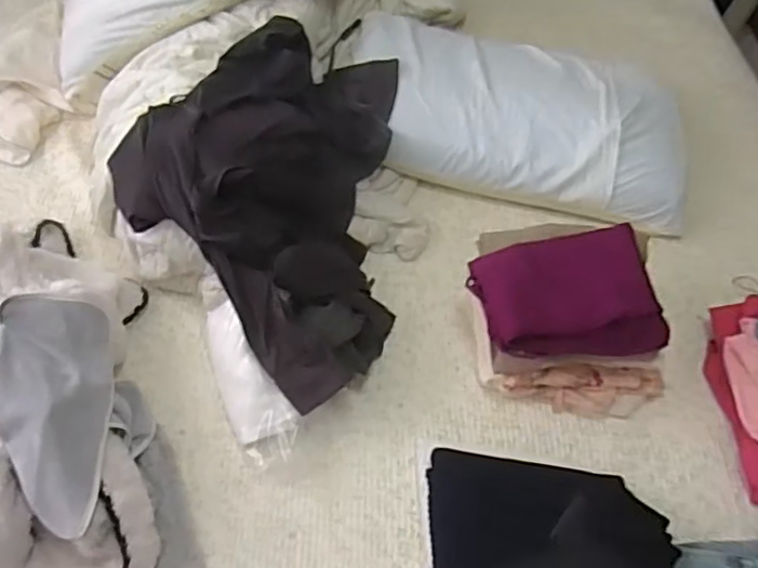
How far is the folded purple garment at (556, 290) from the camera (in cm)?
91.5
